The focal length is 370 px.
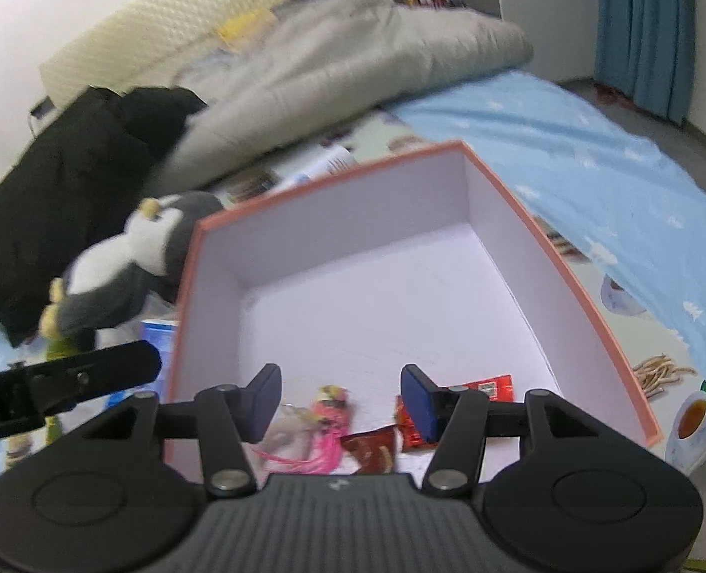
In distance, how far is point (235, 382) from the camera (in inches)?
14.69

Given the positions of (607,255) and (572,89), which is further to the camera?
(572,89)

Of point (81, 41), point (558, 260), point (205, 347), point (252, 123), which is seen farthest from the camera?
point (81, 41)

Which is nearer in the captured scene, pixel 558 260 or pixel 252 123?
pixel 558 260

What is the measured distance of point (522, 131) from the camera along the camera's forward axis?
547 mm

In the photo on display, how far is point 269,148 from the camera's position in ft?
2.132

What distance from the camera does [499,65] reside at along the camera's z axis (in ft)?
2.378

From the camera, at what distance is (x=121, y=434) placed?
0.236 feet

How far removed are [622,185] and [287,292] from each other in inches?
19.80

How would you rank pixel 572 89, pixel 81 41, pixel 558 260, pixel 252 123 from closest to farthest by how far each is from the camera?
1. pixel 558 260
2. pixel 252 123
3. pixel 81 41
4. pixel 572 89

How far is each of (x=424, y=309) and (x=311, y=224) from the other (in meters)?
0.159

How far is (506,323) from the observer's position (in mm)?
350

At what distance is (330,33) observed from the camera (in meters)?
0.841

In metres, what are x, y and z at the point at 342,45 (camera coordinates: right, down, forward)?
(-0.024, -0.628, 0.820)

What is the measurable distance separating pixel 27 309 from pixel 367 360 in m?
0.668

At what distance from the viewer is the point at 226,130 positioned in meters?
0.584

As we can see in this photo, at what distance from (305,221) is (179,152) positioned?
337 millimetres

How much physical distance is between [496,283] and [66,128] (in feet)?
2.832

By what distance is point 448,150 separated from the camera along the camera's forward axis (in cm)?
37.7

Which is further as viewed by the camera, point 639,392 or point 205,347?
point 205,347

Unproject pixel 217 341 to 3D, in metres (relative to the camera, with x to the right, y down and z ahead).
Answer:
(-0.138, 0.056, 0.357)

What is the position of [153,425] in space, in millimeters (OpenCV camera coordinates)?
(-44, 31, 70)

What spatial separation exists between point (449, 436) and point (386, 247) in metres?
0.396
